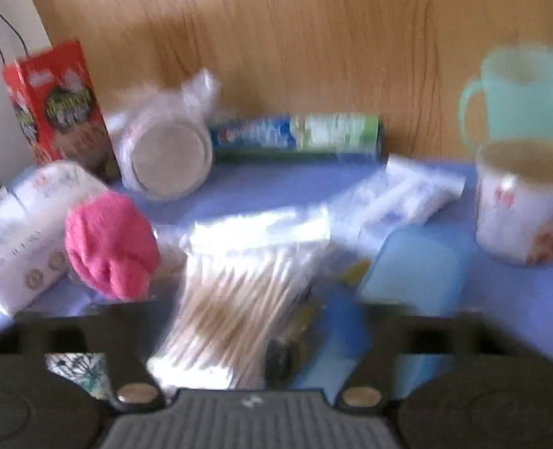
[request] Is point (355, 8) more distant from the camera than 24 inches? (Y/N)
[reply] N
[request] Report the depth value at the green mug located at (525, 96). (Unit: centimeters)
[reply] Somewhere near 23.7 centimeters.
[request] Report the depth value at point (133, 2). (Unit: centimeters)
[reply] It's roughly 41.9 centimeters from the lens.
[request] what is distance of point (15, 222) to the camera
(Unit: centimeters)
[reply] 26.3 centimeters or so.
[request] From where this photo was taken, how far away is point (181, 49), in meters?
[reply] 0.444 meters, roughly.
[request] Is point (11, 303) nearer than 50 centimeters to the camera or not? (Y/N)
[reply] Y
